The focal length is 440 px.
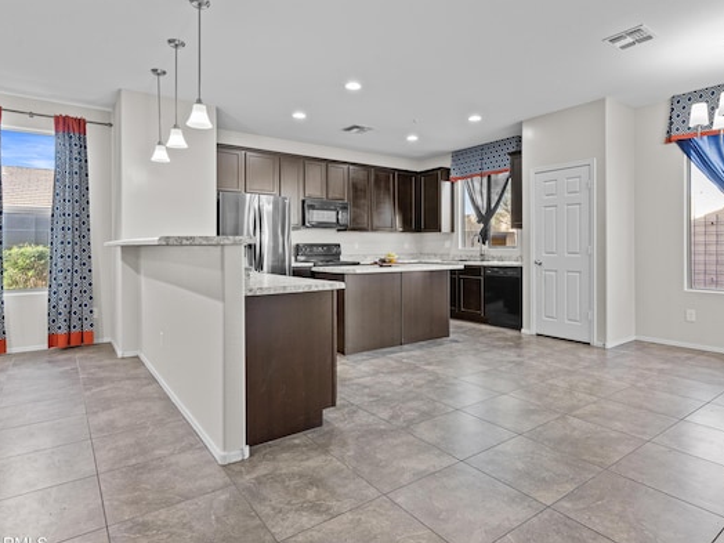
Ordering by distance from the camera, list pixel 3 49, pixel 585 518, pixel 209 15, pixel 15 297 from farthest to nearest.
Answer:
pixel 15 297
pixel 3 49
pixel 209 15
pixel 585 518

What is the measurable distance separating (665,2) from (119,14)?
359 centimetres

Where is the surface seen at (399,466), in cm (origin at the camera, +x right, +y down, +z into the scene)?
(19, 95, 215)

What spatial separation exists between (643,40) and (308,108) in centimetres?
327

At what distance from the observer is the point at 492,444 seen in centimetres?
236

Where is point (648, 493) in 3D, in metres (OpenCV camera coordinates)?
(1.24, 0.96, 1.83)

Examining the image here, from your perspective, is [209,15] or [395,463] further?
[209,15]

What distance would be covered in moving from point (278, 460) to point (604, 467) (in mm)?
1601

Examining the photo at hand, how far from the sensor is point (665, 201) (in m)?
4.64

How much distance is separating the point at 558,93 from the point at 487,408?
3343mm

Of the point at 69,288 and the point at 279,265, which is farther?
the point at 279,265

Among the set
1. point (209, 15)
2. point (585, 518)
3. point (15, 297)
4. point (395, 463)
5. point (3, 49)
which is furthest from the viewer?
point (15, 297)

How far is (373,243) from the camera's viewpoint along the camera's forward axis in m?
7.64

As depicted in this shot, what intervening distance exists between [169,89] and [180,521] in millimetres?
4012

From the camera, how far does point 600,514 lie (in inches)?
66.6

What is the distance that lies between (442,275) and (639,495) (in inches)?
137

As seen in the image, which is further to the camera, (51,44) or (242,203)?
(242,203)

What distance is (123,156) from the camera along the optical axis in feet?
14.7

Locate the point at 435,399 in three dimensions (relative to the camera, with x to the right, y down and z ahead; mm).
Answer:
(525, 904, 3084)

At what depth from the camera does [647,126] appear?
4.75m

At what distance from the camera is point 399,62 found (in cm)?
380

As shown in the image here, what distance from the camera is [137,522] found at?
1.76 m

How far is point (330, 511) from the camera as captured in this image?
5.87 feet
